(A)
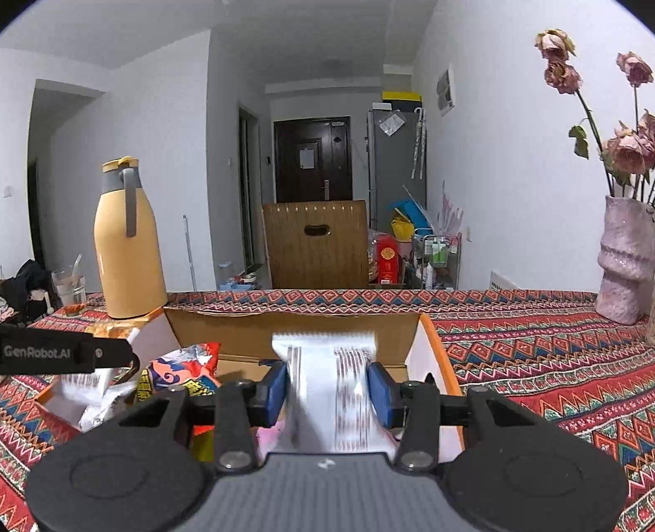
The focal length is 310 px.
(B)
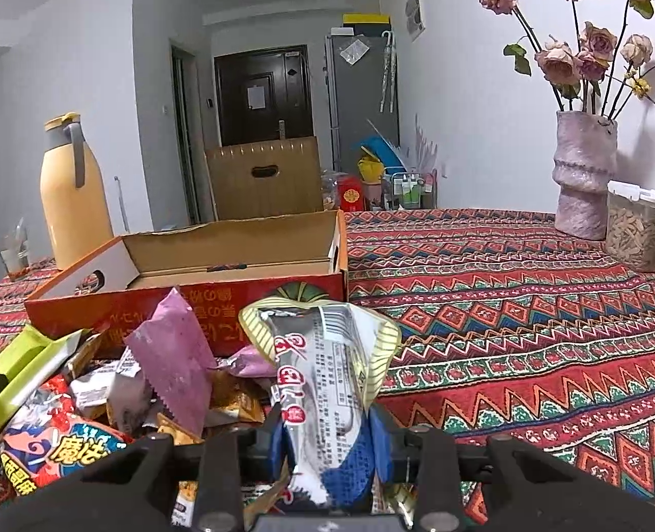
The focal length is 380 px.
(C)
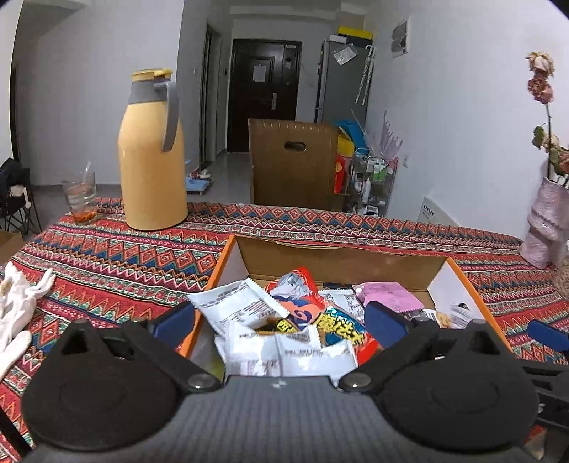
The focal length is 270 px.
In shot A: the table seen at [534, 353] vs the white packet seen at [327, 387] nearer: The white packet.
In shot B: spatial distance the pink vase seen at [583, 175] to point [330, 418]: 26 inches.
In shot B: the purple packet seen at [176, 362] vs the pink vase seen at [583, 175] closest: The purple packet.
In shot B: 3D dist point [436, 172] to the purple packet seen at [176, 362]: 81 inches.
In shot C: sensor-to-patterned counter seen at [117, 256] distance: 15 inches.
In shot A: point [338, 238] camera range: 45 inches.
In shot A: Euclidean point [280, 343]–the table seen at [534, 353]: 14 inches.
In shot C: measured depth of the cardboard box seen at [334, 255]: 14 inches.
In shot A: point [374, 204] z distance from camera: 115 inches.
